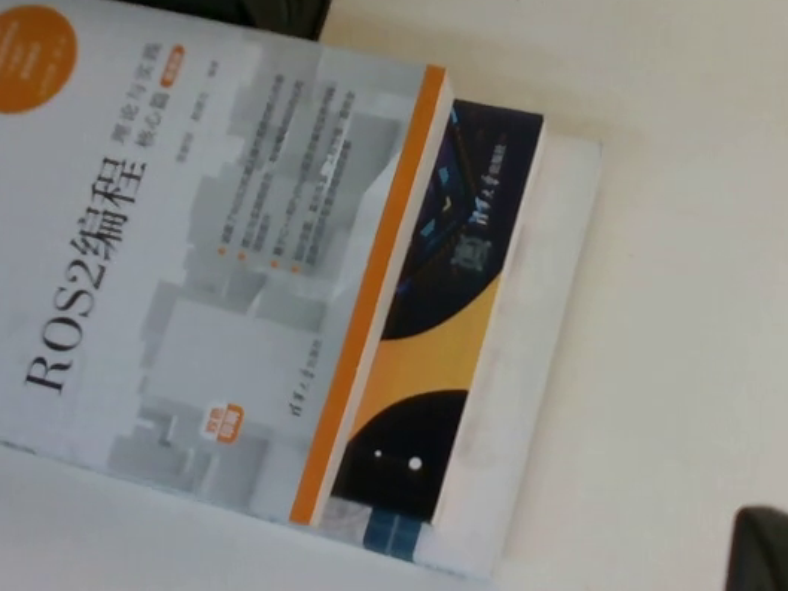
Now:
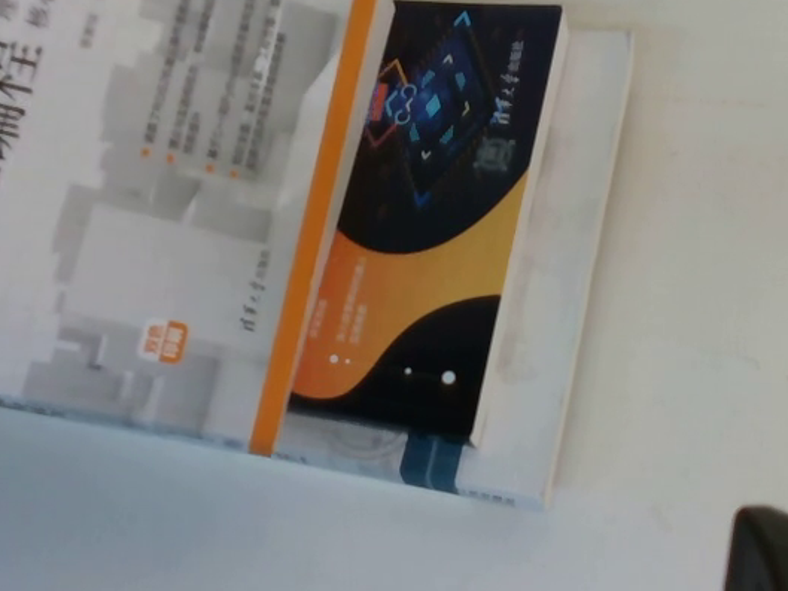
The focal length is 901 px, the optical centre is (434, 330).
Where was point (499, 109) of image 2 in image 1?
[478, 209]
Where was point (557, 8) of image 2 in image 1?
[540, 116]
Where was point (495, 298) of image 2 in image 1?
[464, 392]
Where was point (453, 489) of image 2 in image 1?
[411, 560]
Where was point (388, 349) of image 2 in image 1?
[361, 430]
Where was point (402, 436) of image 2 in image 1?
[367, 509]
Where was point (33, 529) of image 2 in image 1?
[0, 561]
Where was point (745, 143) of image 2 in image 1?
[694, 252]
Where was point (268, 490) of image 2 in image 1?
[233, 541]
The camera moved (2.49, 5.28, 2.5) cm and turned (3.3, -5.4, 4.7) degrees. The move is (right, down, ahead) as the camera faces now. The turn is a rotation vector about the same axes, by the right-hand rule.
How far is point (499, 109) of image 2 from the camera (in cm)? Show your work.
Match in image 1: (478, 209)
Lens distortion: small
Without the rotation = (478, 209) rotated by (-3.3, 5.4, -4.7) degrees = (555, 254)
Parallax in y = 254 - 109 = 145 px
Pixels from centre = 254 - 330 = -76 px
Depth = (focal length * move down - pixels from centre * move ahead) / parallax = (901 * 5.28 - (-76) * 2.5) / 145 = (4757.28 - (-190)) / 145 = 4947.28 / 145 = 34.1 cm
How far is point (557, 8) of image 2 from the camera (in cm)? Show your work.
Match in image 1: (540, 116)
Lens distortion: small
Without the rotation = (540, 116) rotated by (-3.3, 5.4, -4.7) degrees = (609, 156)
Parallax in y = 156 - 8 = 148 px
Pixels from centre = 156 - 330 = -174 px
Depth = (focal length * move down - pixels from centre * move ahead) / parallax = (901 * 5.28 - (-174) * 2.5) / 148 = (4757.28 - (-435)) / 148 = 5192.28 / 148 = 35.1 cm
